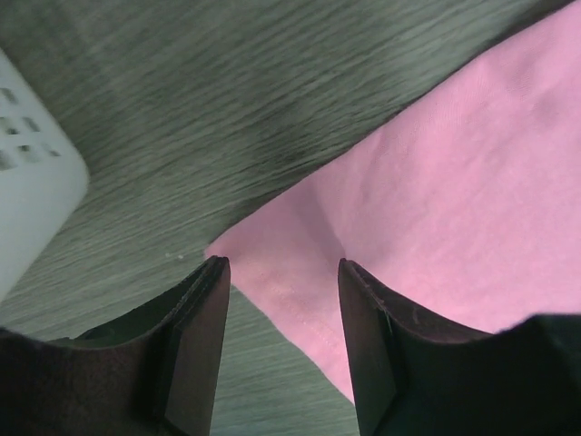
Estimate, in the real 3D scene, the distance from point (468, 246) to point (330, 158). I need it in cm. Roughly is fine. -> 7
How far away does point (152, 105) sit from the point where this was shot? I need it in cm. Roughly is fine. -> 14
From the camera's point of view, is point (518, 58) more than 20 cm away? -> no
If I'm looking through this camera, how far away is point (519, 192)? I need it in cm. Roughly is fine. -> 13
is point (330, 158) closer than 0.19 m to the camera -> yes
